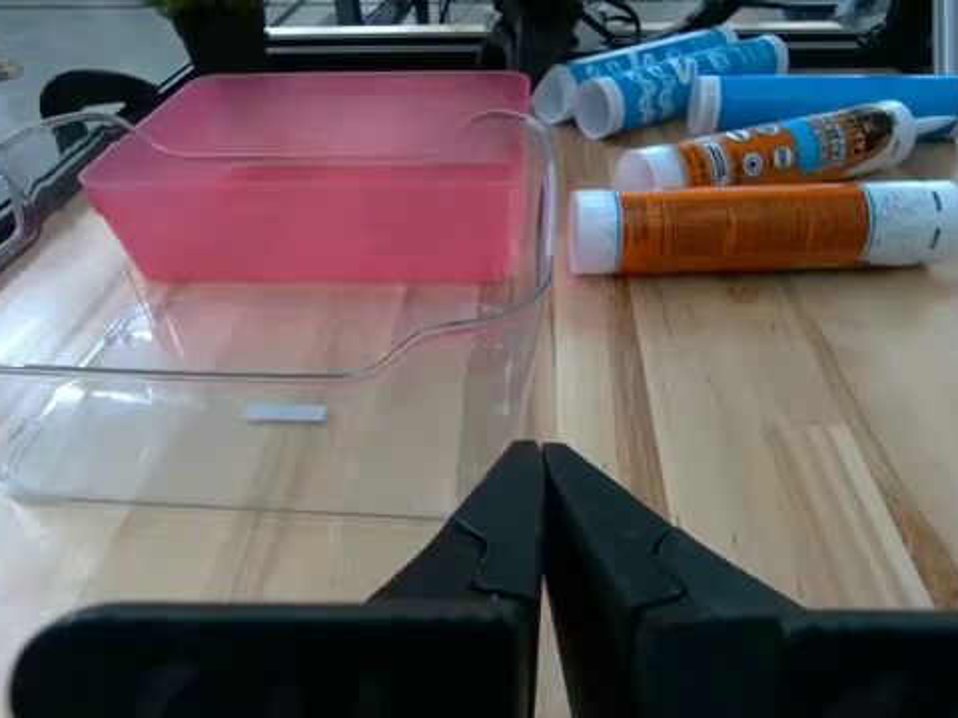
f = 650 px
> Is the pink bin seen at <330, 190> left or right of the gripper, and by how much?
It comes to 9.9 cm left.
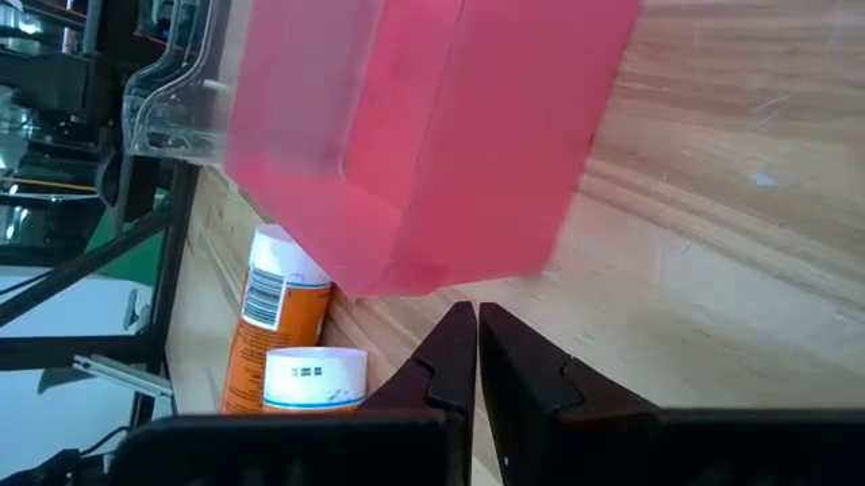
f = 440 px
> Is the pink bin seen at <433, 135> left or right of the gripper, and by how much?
It comes to 1.2 cm left.
